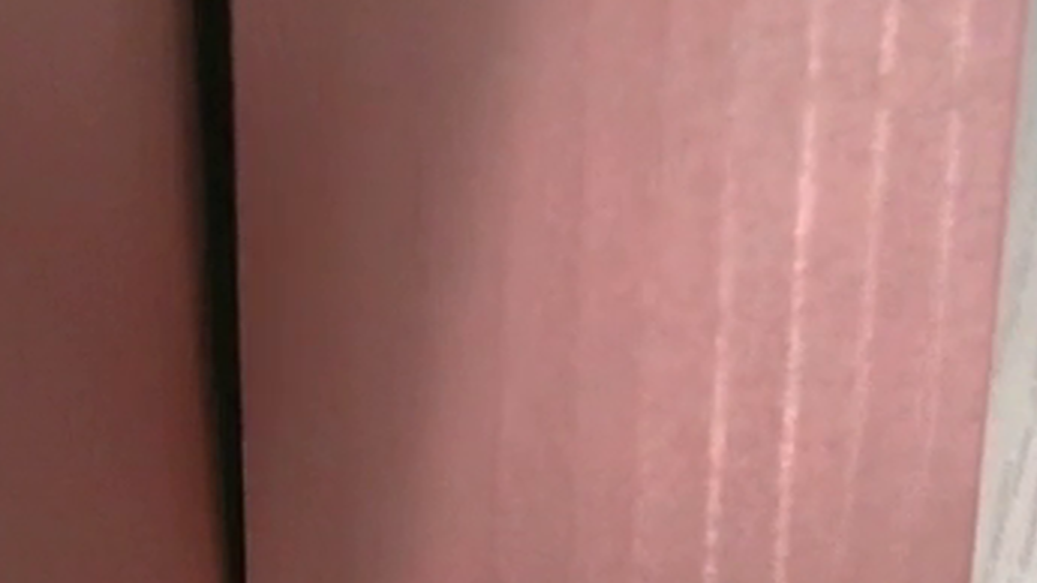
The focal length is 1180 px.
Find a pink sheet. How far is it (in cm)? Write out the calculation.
Pixel: (626, 37)
Endpoints: (247, 465), (975, 465)
Apparent span = 975 - 247 = 728 px
Actual span ≈ 3.9 cm
Distance from the camera = focal length × actual span / apparent span = 1180 × 3.9 / 728 = 6.3 cm
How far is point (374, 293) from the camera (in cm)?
6.1
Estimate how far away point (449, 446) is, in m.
0.06
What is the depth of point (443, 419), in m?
0.06
